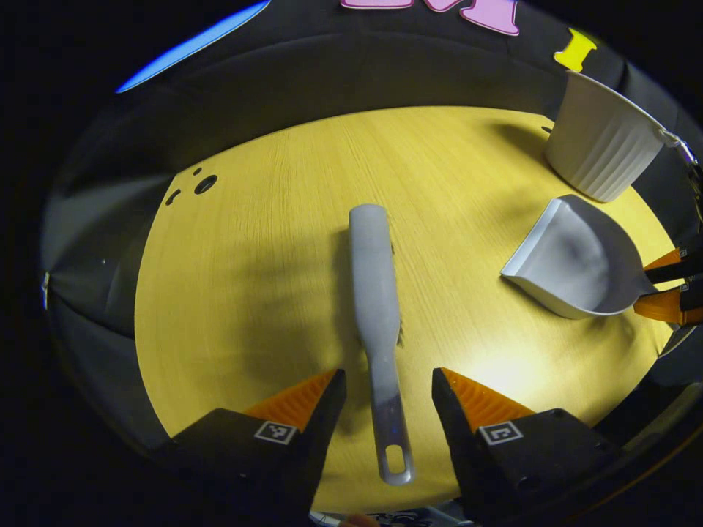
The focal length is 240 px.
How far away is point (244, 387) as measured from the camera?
0.642 feet

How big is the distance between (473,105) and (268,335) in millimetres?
635

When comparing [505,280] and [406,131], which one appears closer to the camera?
[505,280]

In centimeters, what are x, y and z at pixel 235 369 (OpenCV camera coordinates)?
(-13.0, 12.5, 20.6)

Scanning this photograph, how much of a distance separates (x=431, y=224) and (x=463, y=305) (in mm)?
107

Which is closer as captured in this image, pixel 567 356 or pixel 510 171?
pixel 567 356

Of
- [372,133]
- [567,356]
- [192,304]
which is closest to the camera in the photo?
[567,356]

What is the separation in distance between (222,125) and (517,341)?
572 mm

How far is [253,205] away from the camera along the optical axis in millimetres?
303

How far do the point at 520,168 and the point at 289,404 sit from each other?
42.4cm

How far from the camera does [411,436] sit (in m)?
0.151

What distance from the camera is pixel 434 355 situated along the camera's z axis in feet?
0.605

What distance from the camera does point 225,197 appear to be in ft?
1.065

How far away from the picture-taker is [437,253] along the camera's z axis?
229 mm

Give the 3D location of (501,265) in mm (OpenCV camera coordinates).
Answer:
(156, 1, 210)

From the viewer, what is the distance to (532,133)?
0.319 meters

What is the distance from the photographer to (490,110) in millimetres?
371

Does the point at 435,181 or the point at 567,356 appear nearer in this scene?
the point at 567,356

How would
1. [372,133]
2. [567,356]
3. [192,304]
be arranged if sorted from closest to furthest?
1. [567,356]
2. [192,304]
3. [372,133]

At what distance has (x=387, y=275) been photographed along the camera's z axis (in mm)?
169

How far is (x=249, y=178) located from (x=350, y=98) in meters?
0.248

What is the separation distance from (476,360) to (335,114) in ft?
1.685

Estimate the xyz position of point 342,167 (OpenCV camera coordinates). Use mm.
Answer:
(-17, -153, 308)
